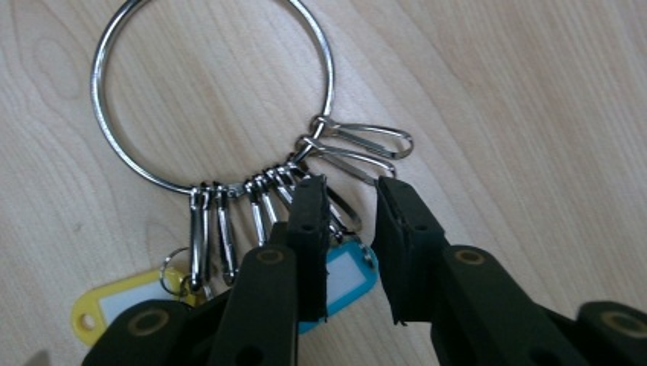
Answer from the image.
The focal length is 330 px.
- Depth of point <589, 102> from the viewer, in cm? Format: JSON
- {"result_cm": 13.3}
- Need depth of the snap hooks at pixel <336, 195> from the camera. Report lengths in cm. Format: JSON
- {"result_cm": 12.7}
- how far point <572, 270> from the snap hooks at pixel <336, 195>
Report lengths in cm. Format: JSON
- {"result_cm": 10.2}
